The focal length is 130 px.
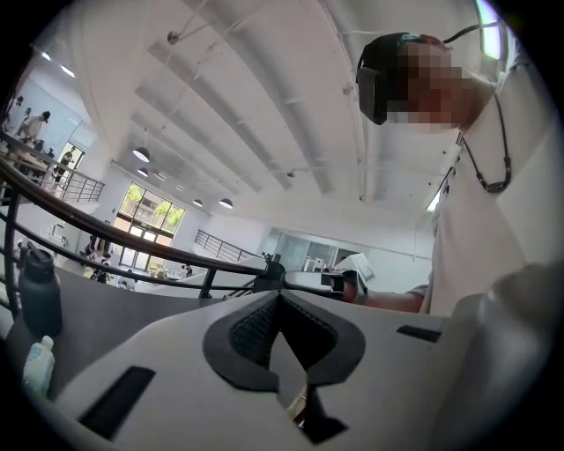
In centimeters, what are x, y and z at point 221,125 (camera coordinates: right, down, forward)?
(-152.4, -260.3, 282.6)

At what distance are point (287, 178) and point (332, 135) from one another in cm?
229.1

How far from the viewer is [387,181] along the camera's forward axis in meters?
2.478

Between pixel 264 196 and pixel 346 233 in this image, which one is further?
pixel 264 196

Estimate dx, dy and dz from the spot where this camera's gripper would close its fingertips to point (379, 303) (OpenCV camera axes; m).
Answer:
(0.187, 0.102, 0.091)

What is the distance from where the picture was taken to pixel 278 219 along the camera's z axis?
463.3 cm

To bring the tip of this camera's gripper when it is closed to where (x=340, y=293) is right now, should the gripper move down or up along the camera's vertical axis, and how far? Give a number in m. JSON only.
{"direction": "down", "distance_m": 0.066}

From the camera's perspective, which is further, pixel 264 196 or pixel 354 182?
pixel 264 196

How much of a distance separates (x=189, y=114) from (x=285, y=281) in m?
4.609

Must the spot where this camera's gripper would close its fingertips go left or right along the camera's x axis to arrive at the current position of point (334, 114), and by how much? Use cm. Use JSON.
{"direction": "right", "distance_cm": 93.0}

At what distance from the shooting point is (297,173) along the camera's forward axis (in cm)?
383.0

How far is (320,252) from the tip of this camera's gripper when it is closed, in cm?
519.3

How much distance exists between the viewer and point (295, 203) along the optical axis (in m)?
4.521

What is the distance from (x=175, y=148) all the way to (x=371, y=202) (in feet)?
21.959

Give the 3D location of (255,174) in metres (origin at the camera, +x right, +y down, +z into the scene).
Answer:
(-0.902, -1.818, 4.609)

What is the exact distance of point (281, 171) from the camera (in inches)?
151.78

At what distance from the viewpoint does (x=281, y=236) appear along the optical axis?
5751mm

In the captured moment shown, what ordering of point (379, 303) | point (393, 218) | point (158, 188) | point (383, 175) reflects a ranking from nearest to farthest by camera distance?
point (379, 303), point (383, 175), point (393, 218), point (158, 188)

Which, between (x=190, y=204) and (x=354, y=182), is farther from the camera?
(x=190, y=204)

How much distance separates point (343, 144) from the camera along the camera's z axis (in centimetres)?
229.1

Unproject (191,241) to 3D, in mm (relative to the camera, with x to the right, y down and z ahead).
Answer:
(-4880, 954, 6518)

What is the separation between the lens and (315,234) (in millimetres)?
3799

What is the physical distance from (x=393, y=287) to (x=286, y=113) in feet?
13.942

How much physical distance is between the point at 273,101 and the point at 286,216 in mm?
3306

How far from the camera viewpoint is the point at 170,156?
13.705ft

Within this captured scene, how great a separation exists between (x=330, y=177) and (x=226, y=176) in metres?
3.966

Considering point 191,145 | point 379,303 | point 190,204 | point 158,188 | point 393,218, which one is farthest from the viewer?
point 190,204
